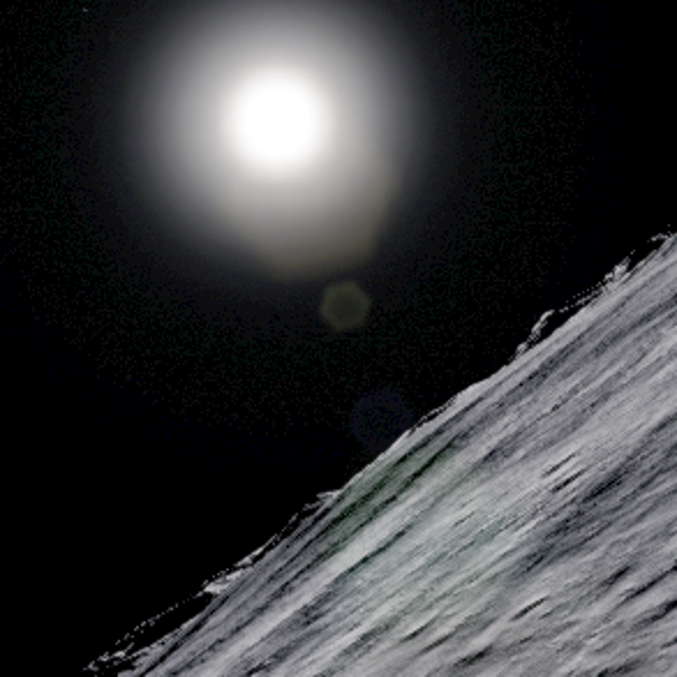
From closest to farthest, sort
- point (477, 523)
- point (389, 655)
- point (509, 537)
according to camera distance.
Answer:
point (389, 655) → point (509, 537) → point (477, 523)

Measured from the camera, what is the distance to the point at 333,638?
23946 mm

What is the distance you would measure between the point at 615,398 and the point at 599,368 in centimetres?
1158

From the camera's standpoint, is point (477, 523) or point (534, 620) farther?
point (477, 523)

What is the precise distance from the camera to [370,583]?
1159 inches

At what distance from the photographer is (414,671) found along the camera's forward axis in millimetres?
14302

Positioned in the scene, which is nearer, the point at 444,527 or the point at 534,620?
the point at 534,620

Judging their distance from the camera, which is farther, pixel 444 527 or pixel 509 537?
pixel 444 527

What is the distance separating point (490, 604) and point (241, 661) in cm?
2480

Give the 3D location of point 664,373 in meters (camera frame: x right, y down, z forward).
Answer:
(10.71, 1.21, 23.80)

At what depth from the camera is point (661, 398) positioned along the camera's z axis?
20.7 m

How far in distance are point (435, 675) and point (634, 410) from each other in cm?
1213

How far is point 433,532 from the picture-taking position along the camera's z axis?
29762mm

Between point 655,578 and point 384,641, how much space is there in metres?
9.79

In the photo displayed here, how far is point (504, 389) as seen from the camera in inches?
2501

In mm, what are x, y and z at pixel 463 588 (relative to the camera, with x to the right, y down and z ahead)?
(3079, 6123, 17720)

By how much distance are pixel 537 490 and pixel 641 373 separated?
8.02 metres

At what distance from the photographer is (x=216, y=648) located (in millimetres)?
51794

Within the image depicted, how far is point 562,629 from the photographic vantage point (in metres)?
11.0

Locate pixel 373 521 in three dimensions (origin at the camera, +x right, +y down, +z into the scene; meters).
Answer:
(2.65, 13.37, 53.04)

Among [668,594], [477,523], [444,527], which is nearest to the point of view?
[668,594]

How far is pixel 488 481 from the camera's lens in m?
31.2

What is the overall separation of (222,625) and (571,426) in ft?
147
